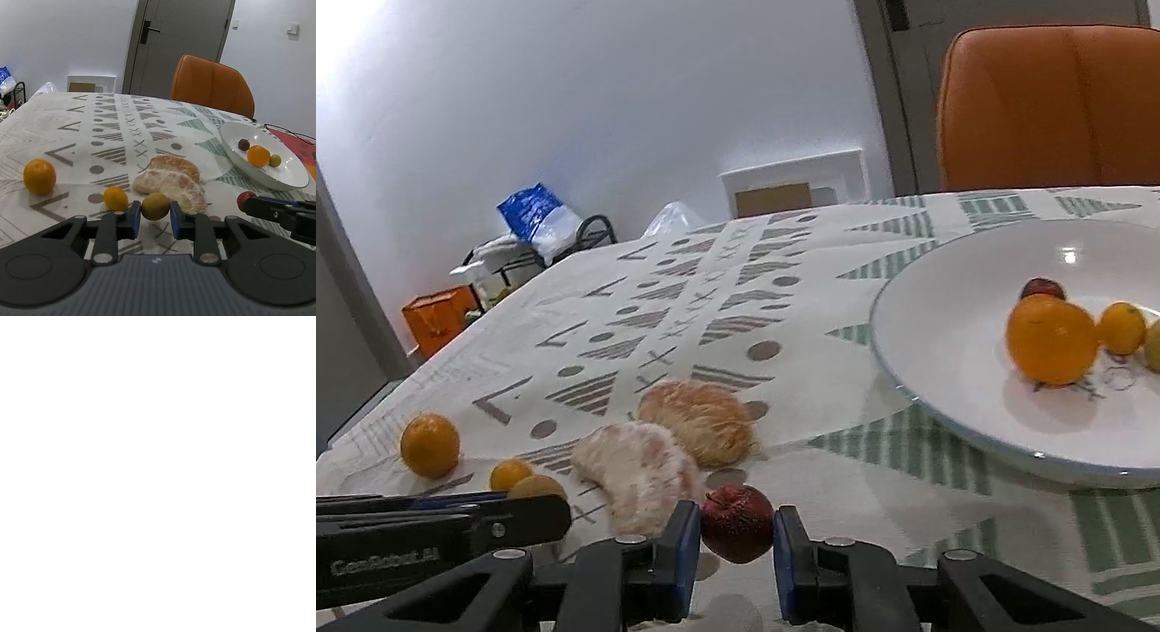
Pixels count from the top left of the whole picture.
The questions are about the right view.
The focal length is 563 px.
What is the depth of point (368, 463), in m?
0.343
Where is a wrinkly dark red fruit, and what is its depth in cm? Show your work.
Pixel: (738, 521)
Edge pixels: (737, 484), (737, 563)
Span in the image = 563 - 484 = 79 px
True span ≈ 2.0 cm
Depth = focal length · true span / span in the image = 563 · 2.0 / 79 = 14.3 cm
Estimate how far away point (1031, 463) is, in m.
0.162
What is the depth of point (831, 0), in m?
1.346
